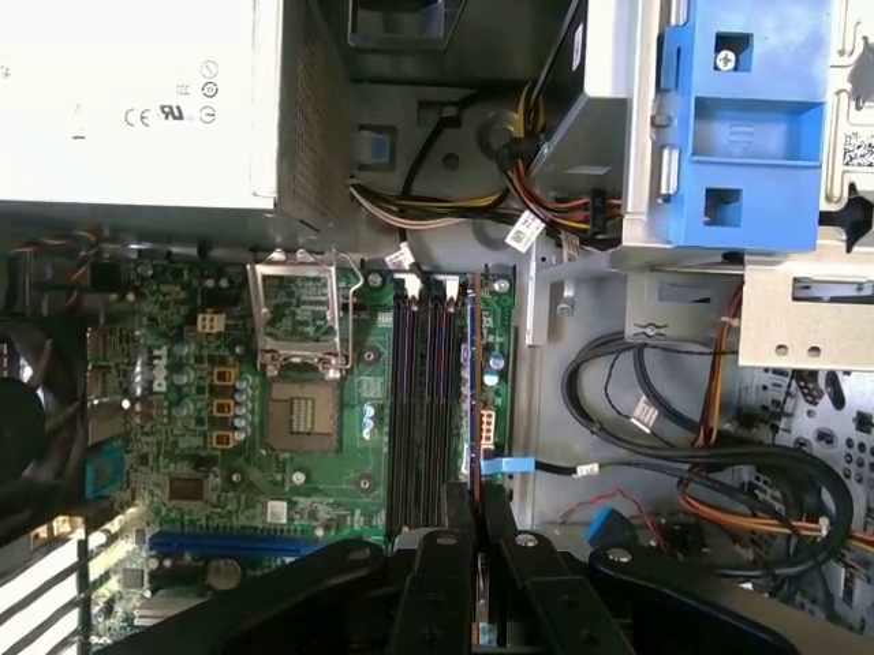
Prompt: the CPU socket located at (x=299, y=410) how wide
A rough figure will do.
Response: 4 centimetres

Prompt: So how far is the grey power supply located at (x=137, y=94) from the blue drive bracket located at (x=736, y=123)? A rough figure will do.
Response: 18 centimetres

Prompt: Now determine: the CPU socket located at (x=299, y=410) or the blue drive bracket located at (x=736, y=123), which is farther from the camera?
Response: the CPU socket

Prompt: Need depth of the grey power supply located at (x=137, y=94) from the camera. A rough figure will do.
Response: 16 centimetres

